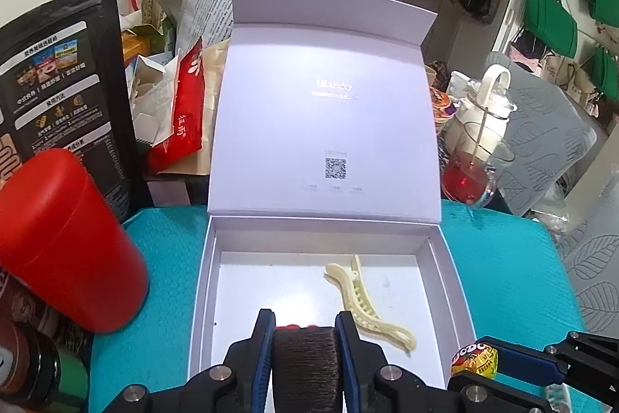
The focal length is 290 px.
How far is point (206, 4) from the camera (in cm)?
28.2
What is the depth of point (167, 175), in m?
0.278
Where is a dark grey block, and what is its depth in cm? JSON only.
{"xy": [307, 376], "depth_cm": 9.2}
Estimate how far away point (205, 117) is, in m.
0.251
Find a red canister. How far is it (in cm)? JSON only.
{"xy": [65, 241], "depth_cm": 14.2}
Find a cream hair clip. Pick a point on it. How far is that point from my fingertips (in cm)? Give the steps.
Where the fingertips would meet: at (301, 318), depth ≈ 13.1 cm
Cream hair clip: at (369, 306), depth ≈ 25.4 cm
Forward = object depth - fingertip depth = 25.4 - 13.1 = 12.3 cm
Right of the fingertips ≈ 6.2 cm
Down from the fingertips ≈ 2.3 cm
Straight-line distance = √(forward² + right² + down²) = √(12.3² + 6.2² + 2.3²) = 14.0 cm
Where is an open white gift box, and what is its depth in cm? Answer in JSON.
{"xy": [205, 301], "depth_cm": 22.1}
